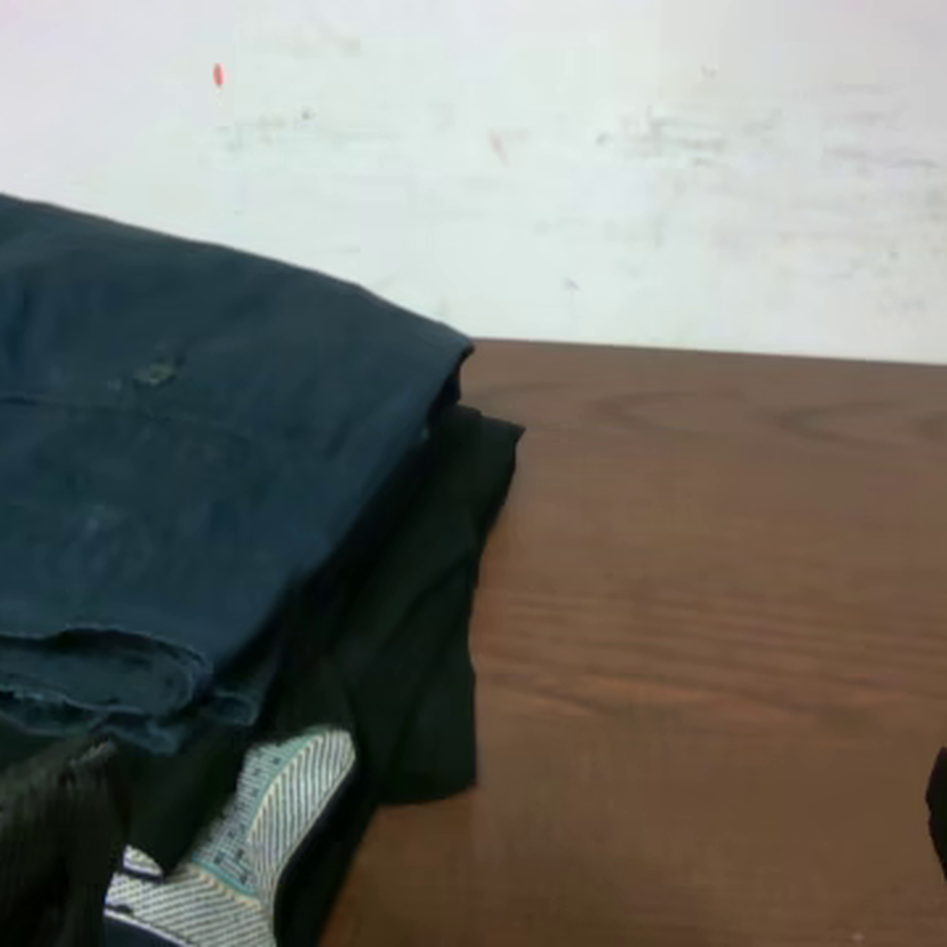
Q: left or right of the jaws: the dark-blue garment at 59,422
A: Left
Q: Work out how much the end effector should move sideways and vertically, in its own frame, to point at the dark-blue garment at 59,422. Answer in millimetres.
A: 152 mm left, then 33 mm down
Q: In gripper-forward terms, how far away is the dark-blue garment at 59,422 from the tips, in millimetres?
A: 181 mm
